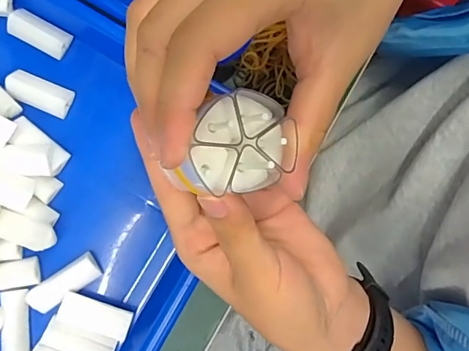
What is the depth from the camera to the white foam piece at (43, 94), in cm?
31.9
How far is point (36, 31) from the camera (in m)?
0.324
